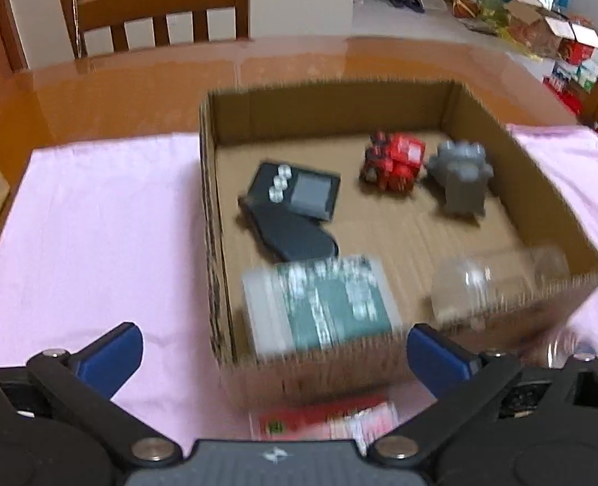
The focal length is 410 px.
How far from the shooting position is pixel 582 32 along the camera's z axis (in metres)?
2.400

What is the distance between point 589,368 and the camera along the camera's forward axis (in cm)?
7.7

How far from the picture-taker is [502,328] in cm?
21.6

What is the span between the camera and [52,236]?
304 mm

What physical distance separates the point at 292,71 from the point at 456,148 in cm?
26.5

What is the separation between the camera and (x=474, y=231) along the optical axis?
12.22 inches

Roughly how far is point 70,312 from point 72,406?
0.746ft

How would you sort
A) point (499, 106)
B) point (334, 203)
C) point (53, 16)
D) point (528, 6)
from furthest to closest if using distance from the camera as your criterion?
point (528, 6) > point (53, 16) > point (499, 106) > point (334, 203)

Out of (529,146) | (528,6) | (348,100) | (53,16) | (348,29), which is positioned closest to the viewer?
(348,100)

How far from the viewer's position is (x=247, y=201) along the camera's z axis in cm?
29.5

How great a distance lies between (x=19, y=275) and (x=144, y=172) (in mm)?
147

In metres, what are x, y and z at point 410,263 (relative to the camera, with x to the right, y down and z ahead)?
(0.080, 0.015, 0.290)

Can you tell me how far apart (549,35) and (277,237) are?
325.5 centimetres

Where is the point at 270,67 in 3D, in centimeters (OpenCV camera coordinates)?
(-3.5, -22.7, 50.0)

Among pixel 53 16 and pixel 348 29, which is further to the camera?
pixel 348 29

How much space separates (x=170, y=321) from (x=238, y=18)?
681 millimetres

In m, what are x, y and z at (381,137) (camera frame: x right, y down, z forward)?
(0.070, -0.087, 0.334)

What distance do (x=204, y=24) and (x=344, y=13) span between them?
147.6 centimetres

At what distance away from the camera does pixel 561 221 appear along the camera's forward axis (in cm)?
25.7

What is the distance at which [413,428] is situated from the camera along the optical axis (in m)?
0.066

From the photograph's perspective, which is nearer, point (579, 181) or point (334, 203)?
point (334, 203)

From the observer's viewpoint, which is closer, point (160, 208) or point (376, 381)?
point (376, 381)

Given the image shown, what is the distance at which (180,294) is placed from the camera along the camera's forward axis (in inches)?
10.99
